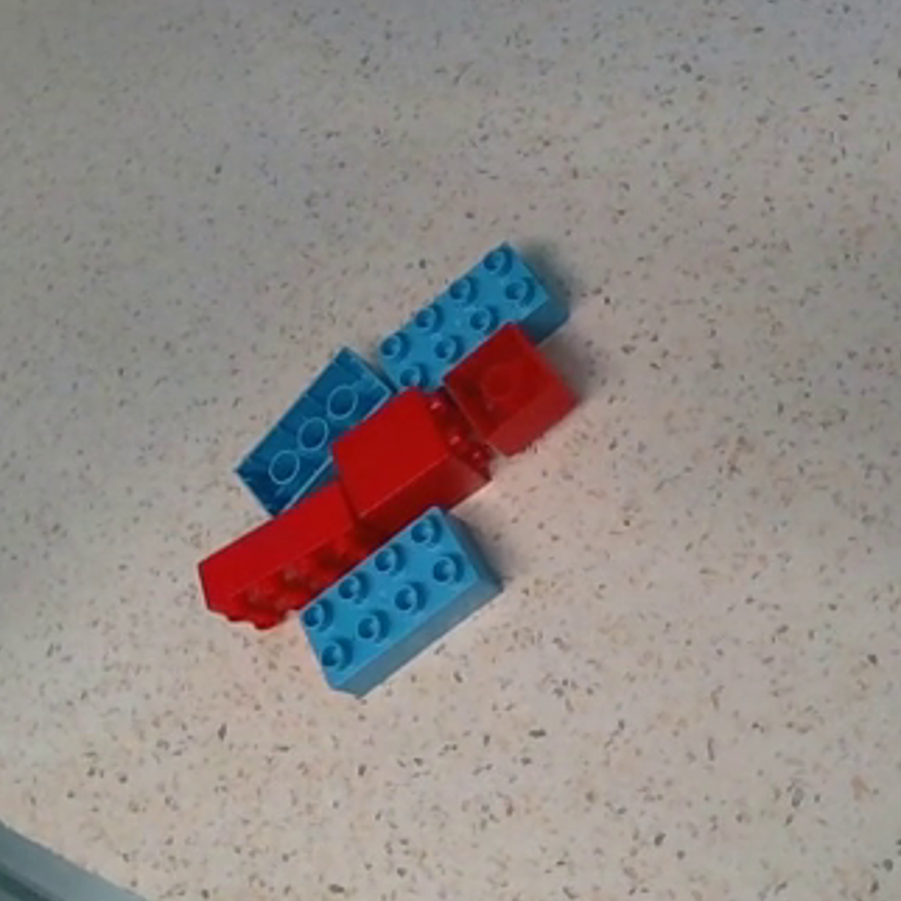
**Question:** Determine whether the light blue lego located at (423,583) is within 0.1 m of the end-effector fingertips. (yes/no)
**Answer:** no

**Question:** left or right for the light blue brick located at (295,460)
**Answer:** left

**Question:** What is the fingertip distance to the red lego located at (505,387)?
**Answer:** approximately 0.278 m

